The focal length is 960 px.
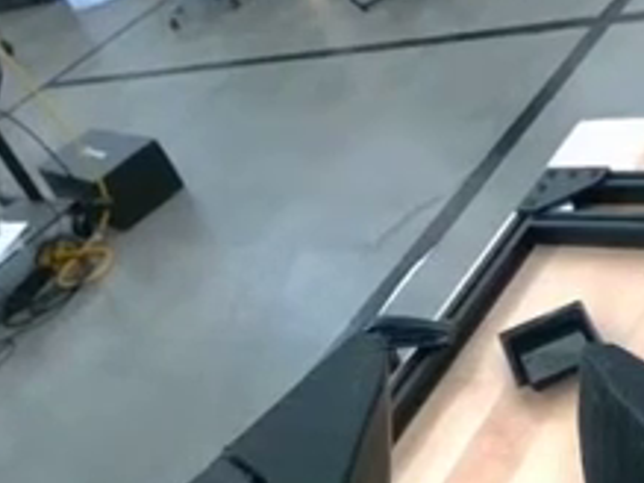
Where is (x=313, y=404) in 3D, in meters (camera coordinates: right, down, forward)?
(-0.001, 0.015, 0.088)

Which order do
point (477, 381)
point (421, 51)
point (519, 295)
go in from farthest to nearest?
1. point (421, 51)
2. point (519, 295)
3. point (477, 381)

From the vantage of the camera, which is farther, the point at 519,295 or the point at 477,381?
the point at 519,295

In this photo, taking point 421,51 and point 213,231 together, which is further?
point 421,51

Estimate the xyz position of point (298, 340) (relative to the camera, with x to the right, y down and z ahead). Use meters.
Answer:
(-0.053, 0.241, 2.374)

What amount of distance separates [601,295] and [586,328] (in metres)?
0.055

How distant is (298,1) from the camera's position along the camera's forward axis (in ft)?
15.377

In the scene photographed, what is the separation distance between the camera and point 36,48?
5.723m

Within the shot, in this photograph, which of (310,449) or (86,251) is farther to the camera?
(86,251)

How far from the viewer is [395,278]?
2396 mm

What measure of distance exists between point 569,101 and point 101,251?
5.360ft

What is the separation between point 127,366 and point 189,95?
6.051ft

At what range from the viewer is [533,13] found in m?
3.362

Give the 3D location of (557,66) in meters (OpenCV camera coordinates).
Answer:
(0.747, -0.555, 2.955)

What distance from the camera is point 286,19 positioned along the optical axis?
452.8cm

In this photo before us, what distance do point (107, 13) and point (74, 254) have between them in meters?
2.886

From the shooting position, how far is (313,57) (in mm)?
3943

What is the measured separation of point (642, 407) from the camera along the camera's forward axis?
85 millimetres

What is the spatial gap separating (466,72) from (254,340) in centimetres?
129.8

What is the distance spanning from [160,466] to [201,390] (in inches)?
9.22

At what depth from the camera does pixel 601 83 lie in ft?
8.985

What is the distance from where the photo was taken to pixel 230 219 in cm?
308.0

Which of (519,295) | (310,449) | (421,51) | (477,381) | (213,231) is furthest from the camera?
(421,51)
